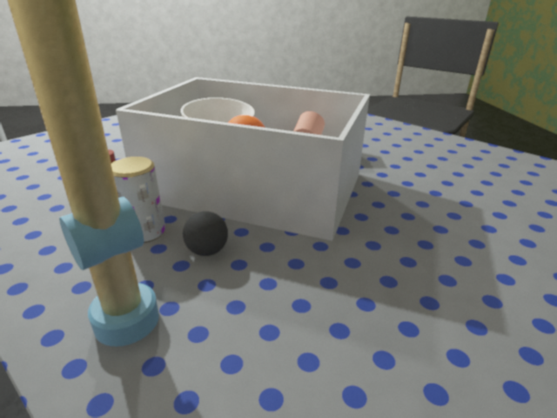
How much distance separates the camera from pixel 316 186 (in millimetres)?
572

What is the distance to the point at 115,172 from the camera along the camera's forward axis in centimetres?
53.8

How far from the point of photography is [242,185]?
2.027 feet

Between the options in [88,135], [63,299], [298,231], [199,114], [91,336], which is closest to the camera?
[88,135]

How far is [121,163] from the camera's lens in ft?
1.85

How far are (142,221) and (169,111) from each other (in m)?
0.28

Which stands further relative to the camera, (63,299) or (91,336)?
(63,299)

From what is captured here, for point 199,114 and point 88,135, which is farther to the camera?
point 199,114

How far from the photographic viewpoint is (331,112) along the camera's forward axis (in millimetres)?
768

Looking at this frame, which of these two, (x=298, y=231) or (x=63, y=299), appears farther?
(x=298, y=231)

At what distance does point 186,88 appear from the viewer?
2.624 ft

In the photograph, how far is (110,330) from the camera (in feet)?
1.36

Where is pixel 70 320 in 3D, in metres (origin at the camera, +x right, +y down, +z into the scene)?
(-0.254, 0.135, 0.464)

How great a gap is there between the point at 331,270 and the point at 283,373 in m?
0.18

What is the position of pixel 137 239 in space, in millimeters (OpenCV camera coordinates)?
(-144, 31, 391)

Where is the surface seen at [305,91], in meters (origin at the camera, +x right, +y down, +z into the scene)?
(0.053, -0.237, 0.764)

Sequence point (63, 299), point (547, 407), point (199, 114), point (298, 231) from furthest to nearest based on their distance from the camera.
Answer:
point (199, 114)
point (298, 231)
point (63, 299)
point (547, 407)

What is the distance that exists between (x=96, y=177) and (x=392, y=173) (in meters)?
0.64

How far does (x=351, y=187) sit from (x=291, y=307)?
1.036ft

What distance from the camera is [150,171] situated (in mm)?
555

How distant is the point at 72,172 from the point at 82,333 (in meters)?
0.22

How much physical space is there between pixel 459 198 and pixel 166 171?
0.55m

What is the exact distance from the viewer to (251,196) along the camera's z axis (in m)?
0.62
